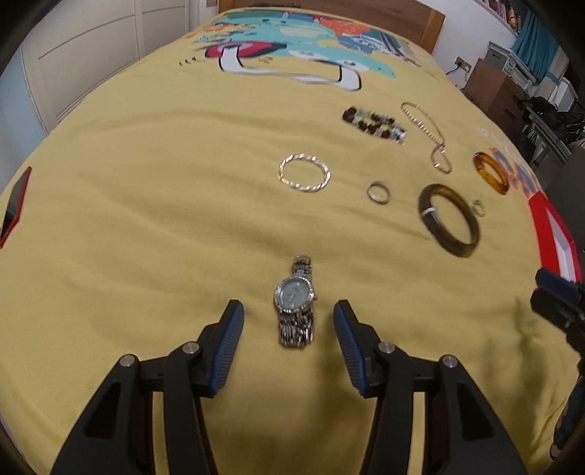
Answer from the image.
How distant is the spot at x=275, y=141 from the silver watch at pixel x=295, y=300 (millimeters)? Somewhere around 135 mm.
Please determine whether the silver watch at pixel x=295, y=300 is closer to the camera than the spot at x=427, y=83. Yes.
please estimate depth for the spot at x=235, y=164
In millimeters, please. Approximately 165 mm.
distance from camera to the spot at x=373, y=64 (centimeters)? It's about 39.4 cm away.
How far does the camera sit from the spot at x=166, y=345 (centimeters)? Close to 10.4 cm.
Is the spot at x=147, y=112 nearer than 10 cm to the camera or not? No.
